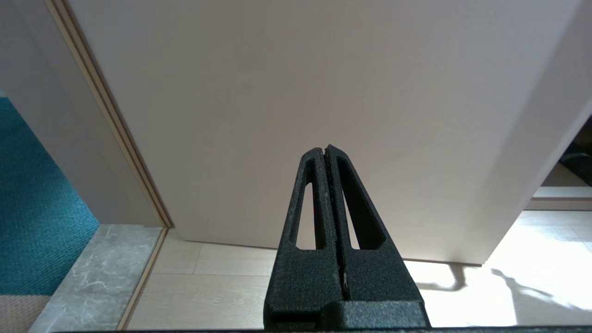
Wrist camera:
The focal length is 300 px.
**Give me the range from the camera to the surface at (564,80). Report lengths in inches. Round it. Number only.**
20

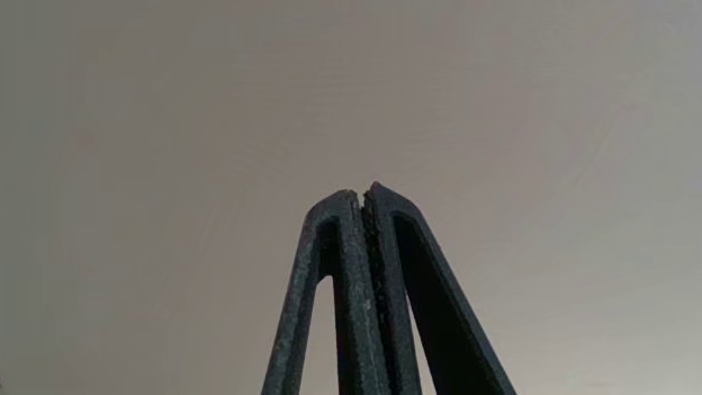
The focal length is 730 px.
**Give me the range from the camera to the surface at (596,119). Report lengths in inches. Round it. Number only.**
24

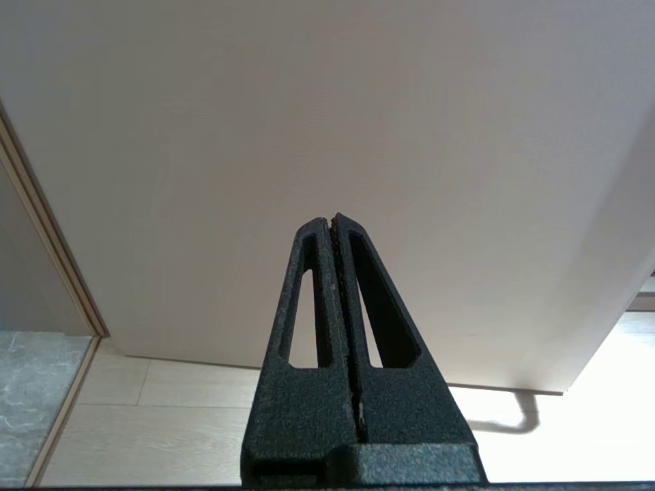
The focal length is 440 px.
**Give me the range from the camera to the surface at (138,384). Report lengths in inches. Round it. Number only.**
35

